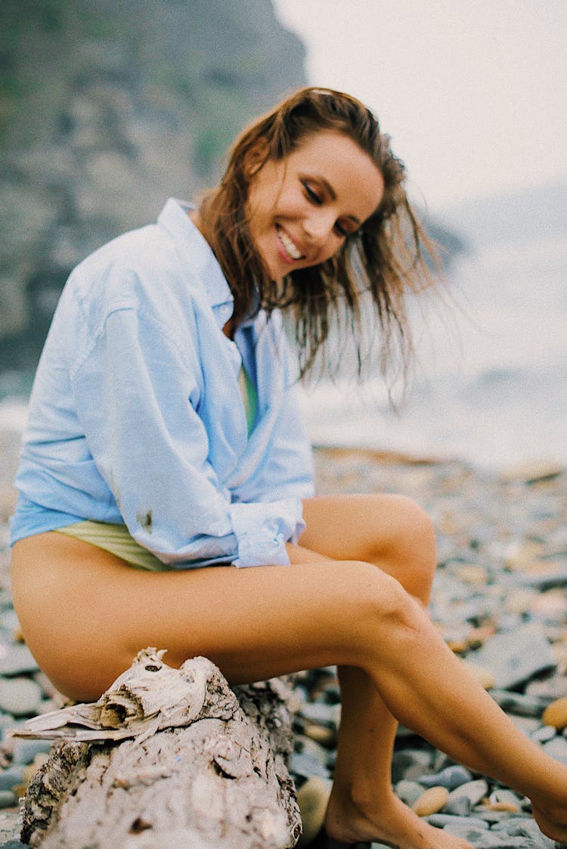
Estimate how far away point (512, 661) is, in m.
2.25
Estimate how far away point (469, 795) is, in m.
1.69
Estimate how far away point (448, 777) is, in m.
1.77
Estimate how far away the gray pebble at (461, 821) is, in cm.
159.8
